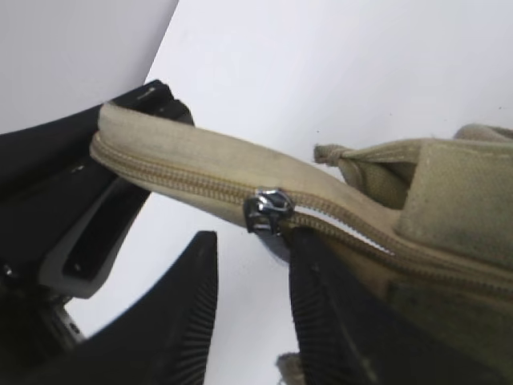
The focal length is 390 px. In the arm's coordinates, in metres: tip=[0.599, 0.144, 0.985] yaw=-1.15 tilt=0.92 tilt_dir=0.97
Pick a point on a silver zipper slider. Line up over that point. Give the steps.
Silver zipper slider: pixel (266, 208)
Going straight down, the gripper lands at: (415, 286)
Error right in the picture ~ 0.012 m, ignoring height (the point only appears left of the landing spot because of the viewpoint)
Error up in the picture ~ 0.012 m
Picture right, in the arm's axes = (cos(yaw), sin(yaw)) = (cos(-1.15), sin(-1.15)) = (0.408, -0.913)
Picture up, in the arm's axes = (-sin(yaw), cos(yaw)) = (0.913, 0.408)
Move = error right * picture right + error up * picture up = 0.012 * (0.408, -0.913) + 0.012 * (0.913, 0.408) = (0.016, -0.006) m
Goal = tip + move = (0.599, 0.144) + (0.016, -0.006) = (0.615, 0.138) m
Distance to move = sqrt(0.016**2 + (-0.006)**2) = 0.017 m
Already lined up (within 0.02 m)? 0.017 < 0.02, so yes
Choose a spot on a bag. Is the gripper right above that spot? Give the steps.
Bag: pixel (434, 242)
Going straight down, the gripper lands at: (415, 286)
Error right in the picture ~ 0.049 m
Error up in the picture ~ 0.003 m
Picture right, in the arm's axes = (cos(yaw), sin(yaw)) = (cos(-1.15), sin(-1.15)) = (0.408, -0.913)
Picture up, in the arm's axes = (-sin(yaw), cos(yaw)) = (0.913, 0.408)
Move = error right * picture right + error up * picture up = 0.049 * (0.408, -0.913) + 0.003 * (0.913, 0.408) = (0.023, -0.044) m
Goal = tip + move = (0.599, 0.144) + (0.023, -0.044) = (0.622, 0.100) m
Distance to move = sqrt(0.023**2 + (-0.044)**2) = 0.050 m
Lined up (within 0.02 m)? 0.050 >= 0.02, so no
